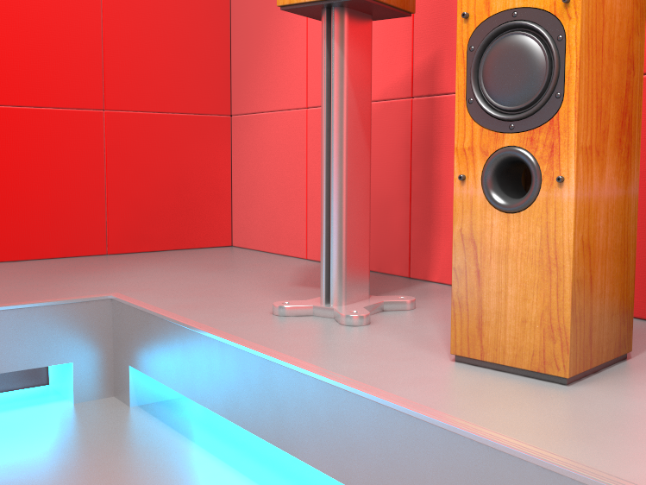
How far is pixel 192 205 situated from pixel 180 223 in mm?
80

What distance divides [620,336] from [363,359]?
0.41 meters

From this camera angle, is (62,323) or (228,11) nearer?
(62,323)

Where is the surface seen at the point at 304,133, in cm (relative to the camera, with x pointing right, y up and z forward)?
(-6, 36, 252)

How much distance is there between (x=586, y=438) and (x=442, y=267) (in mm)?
1153

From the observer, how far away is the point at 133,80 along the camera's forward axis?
2.66 m

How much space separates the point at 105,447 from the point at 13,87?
1383mm

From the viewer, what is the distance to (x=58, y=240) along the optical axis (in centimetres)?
255

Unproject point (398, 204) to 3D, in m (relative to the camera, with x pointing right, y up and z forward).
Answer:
(0.21, 0.11, 2.17)

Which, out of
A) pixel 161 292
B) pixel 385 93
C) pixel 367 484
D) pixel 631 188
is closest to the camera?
pixel 367 484

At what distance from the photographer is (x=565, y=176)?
1.09 meters

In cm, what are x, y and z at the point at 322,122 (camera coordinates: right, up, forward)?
(0, 25, 159)

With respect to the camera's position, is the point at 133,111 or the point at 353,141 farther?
the point at 133,111

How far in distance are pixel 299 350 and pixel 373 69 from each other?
45.5 inches

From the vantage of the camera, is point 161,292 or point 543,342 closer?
point 543,342

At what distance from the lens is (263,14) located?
105 inches

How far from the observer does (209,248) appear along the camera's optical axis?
9.50ft

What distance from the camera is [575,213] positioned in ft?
3.58

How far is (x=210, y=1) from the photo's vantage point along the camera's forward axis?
2.81 m

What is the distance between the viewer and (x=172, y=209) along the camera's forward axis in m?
2.79

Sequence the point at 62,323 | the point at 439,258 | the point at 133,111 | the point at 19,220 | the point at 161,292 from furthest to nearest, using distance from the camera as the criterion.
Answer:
the point at 133,111, the point at 19,220, the point at 439,258, the point at 161,292, the point at 62,323

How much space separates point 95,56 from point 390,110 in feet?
3.52

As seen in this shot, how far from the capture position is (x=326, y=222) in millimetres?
1603
